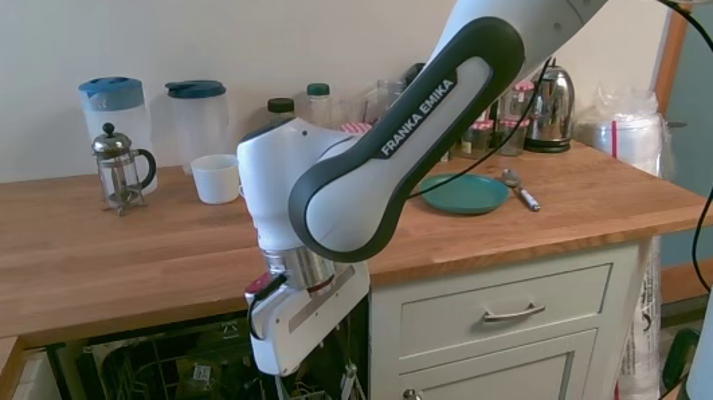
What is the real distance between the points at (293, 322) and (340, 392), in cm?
14.0
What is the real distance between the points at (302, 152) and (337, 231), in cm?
13.1
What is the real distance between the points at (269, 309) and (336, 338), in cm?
13.0
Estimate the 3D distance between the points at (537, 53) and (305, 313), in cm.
36.4
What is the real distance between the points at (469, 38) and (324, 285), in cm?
31.7
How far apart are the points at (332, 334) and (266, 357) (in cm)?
11.2
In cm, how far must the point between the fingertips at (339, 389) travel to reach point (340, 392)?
1.7
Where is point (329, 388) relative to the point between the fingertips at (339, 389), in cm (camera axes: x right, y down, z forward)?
-1.1, -0.7, -1.5
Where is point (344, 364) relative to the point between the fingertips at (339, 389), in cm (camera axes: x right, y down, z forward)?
0.7, -3.5, -0.8
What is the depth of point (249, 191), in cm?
57.8
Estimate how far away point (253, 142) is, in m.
0.56
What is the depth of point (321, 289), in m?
0.62
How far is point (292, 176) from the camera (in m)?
0.56
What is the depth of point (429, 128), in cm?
45.5
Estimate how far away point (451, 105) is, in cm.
45.0
